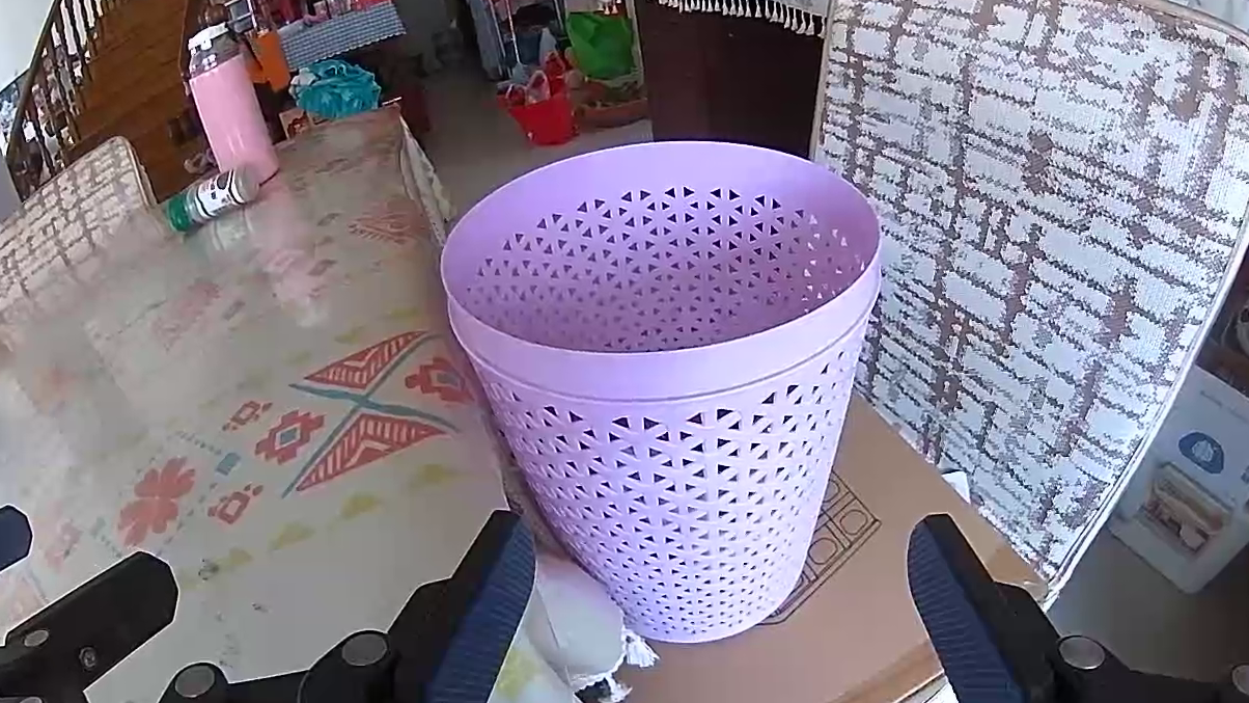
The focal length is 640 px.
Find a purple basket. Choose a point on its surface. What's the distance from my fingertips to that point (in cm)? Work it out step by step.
Where the fingertips would meet: at (725, 527), depth ≈ 12.9 cm
Purple basket: at (659, 313), depth ≈ 43.2 cm
Ahead = object depth - fingertip depth = 43.2 - 12.9 = 30.3 cm
Right of the fingertips ≈ -4.3 cm
Down from the fingertips ≈ -6.3 cm
Distance = sqrt(ahead^2 + right^2 + down^2) = sqrt(30.3^2 + (-4.3)^2 + (-6.3)^2) = 31.2 cm
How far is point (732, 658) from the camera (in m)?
0.38
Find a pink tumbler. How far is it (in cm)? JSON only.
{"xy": [221, 87], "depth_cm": 45.5}
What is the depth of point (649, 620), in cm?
36.5
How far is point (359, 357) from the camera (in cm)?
27.0
